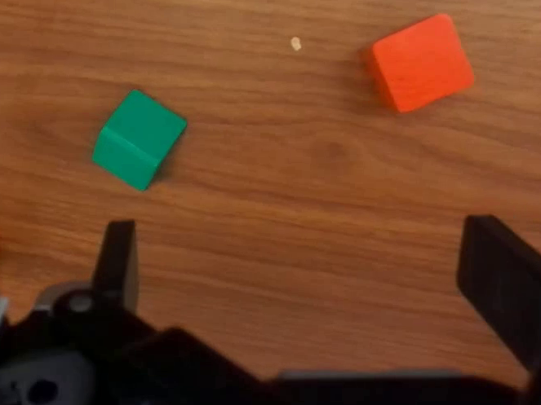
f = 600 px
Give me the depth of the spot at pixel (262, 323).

11.2 in

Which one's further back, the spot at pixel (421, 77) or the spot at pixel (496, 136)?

the spot at pixel (496, 136)

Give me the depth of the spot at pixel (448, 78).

8.9 in

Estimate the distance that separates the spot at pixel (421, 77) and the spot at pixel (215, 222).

4.3 in

